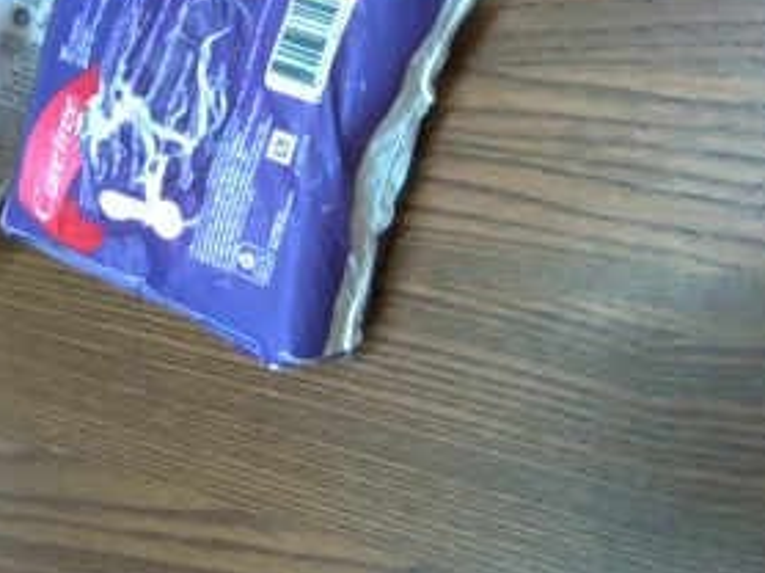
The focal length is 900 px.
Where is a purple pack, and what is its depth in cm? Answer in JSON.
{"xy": [257, 9], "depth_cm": 24.9}
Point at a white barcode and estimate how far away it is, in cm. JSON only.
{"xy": [326, 1], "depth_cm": 24.1}
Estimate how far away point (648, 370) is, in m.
0.26
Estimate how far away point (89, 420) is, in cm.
36.7
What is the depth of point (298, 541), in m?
0.32
